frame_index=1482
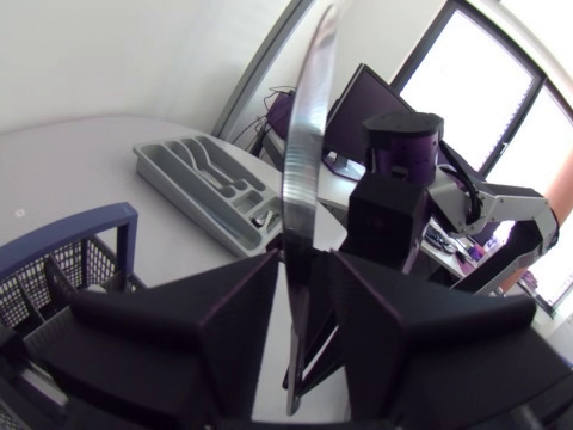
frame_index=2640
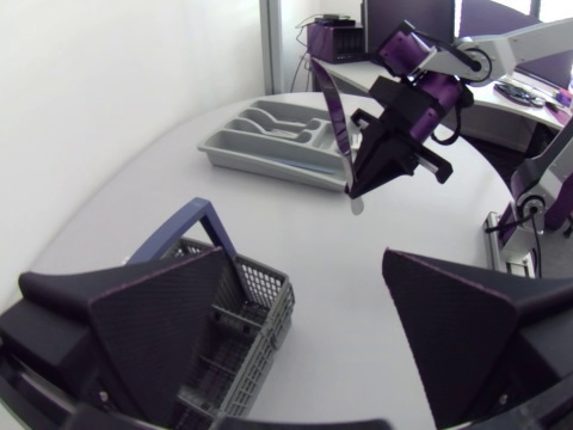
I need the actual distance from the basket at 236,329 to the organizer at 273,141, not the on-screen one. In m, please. About 0.435 m.
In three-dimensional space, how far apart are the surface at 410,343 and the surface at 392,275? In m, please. About 0.028 m.
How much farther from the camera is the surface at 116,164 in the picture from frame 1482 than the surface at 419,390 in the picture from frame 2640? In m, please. 0.266 m.
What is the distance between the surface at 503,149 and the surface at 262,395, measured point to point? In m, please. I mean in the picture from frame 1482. About 2.663 m.
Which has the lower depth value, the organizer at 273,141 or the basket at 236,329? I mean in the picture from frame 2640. The basket.
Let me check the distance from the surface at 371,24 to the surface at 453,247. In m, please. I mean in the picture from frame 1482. About 1.826 m.
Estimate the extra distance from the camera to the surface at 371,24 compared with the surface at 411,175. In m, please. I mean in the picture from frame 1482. About 1.532 m.
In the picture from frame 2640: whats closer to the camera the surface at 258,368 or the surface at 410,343 The surface at 410,343.
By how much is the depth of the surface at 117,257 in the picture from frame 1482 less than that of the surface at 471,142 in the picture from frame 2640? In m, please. 1.652 m.
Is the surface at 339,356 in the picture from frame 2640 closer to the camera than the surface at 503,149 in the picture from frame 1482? Yes.
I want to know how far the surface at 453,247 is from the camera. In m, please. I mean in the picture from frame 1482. About 1.518 m.
